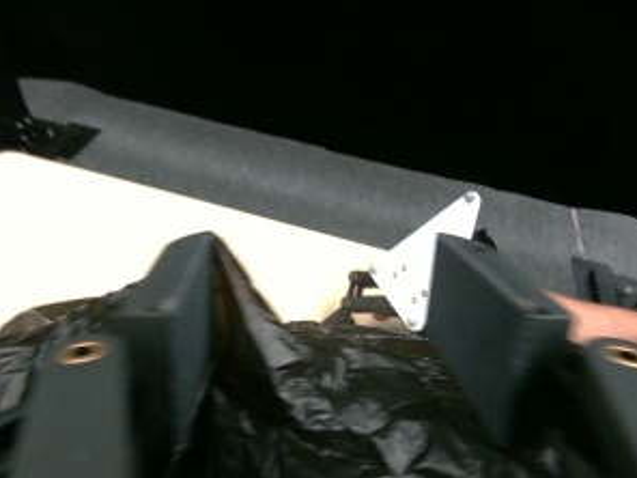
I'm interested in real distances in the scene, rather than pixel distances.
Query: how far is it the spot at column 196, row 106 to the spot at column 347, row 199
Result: 0.64m
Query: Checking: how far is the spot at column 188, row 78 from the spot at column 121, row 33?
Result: 0.26m
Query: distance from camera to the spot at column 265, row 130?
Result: 1.62m
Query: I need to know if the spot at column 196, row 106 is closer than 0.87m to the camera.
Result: No
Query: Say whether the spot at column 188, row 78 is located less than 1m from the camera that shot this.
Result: No
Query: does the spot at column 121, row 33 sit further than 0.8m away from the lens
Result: Yes
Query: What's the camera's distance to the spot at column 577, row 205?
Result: 1.47m
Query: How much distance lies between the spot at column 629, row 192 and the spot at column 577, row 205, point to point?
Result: 0.13m
